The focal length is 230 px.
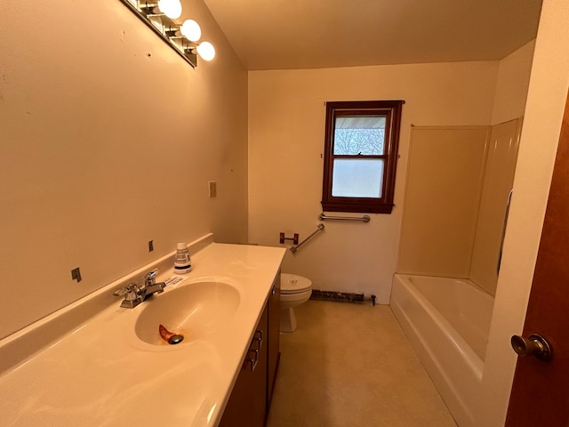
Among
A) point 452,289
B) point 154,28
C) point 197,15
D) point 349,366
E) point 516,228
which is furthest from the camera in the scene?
point 452,289

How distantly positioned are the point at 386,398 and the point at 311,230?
141 centimetres

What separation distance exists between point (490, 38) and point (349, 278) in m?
2.23

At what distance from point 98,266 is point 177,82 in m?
0.92

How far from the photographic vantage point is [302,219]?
94.2 inches

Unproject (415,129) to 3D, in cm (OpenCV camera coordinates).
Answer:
(119, -76, 209)

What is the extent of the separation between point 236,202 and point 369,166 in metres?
1.33

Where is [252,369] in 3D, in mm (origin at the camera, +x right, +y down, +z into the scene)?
(-113, 558, 822)

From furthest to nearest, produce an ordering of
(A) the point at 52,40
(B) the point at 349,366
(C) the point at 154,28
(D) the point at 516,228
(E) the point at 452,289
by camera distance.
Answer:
(E) the point at 452,289, (B) the point at 349,366, (C) the point at 154,28, (D) the point at 516,228, (A) the point at 52,40

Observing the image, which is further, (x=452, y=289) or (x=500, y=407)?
(x=452, y=289)

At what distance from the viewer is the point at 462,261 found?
2.20 meters

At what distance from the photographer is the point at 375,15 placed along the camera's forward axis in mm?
1452

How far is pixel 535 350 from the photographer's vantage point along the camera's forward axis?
55 centimetres

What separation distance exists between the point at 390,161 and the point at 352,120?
54 centimetres

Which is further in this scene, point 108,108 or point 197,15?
point 197,15

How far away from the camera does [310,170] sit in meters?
2.30

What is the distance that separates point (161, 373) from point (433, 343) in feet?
5.72

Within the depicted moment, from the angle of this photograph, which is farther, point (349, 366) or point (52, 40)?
point (349, 366)

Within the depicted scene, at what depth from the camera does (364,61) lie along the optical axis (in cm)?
201

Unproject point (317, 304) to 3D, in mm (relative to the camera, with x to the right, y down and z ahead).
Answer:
(343, 938, 2365)

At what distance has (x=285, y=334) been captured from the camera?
1920 millimetres

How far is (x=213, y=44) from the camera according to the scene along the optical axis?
153 cm

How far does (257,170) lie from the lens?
238 centimetres
